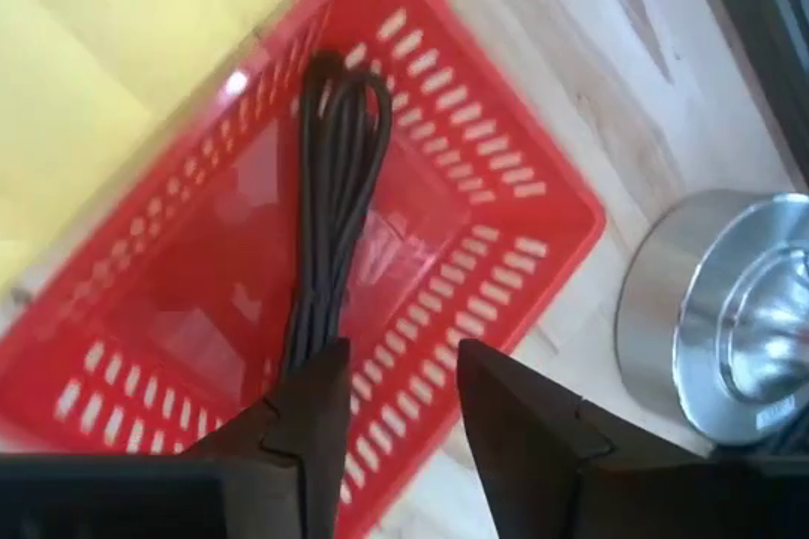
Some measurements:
Operator: In this wrist-cam shot, should you move up or down to point straight at the red basket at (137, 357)? Answer in a sentence.
Robot: The answer is down.
Operator: distance left right from fingers to the red basket? No need to be exact. Tell me briefly.
Robot: Estimate: 9 centimeters left.
Operator: Along the approach direction, how far is the red basket past the fingertips? No need to be exact. Tell me briefly.
Robot: Roughly 5 centimeters ahead of the tips.
